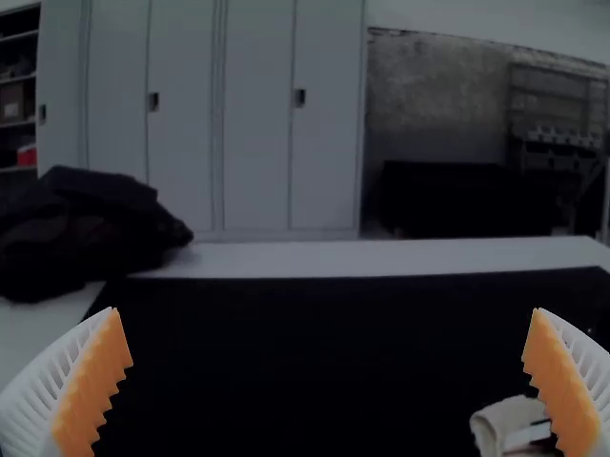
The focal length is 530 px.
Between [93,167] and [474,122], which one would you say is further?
[474,122]

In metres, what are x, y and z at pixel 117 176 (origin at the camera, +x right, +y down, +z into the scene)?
(-0.448, -0.128, 1.009)

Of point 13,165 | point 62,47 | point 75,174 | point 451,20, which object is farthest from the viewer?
point 451,20

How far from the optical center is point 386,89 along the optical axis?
12.704ft

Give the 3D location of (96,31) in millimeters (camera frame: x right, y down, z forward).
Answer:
(-1661, -1452, 3071)

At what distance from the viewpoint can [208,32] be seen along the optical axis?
10.427ft

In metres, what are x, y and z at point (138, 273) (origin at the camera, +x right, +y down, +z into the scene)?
(-0.361, 0.067, 0.920)

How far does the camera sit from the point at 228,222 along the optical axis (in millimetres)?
3534

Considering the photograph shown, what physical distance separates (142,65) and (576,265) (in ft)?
10.114

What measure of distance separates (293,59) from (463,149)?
1.606 metres

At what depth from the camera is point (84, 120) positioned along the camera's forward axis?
3.236 metres

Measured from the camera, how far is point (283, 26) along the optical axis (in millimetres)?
3217

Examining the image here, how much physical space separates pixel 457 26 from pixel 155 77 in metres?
2.335

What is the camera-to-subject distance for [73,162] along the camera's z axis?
3.253 metres

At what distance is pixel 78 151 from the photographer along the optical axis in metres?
3.281

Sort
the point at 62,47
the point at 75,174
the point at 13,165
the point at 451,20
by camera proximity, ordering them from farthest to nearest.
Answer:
the point at 451,20
the point at 13,165
the point at 62,47
the point at 75,174

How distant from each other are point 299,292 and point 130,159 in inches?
115.08

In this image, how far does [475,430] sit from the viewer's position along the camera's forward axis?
0.461 metres

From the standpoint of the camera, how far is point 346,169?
351.8cm

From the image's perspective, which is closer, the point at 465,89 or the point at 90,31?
the point at 90,31

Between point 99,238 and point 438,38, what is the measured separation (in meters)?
3.581

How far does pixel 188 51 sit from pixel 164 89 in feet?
0.981

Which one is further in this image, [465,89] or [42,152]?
[465,89]
